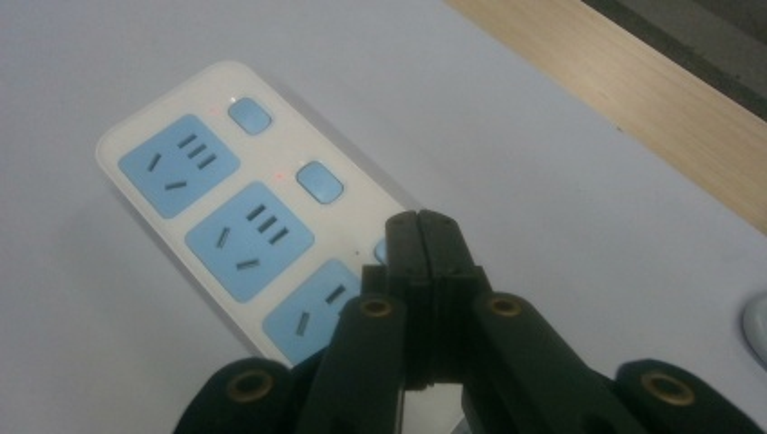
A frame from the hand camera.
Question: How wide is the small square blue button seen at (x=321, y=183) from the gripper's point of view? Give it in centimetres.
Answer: 1.1

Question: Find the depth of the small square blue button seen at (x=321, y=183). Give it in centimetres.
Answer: 15.0

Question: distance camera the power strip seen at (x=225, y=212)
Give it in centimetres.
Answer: 14.3

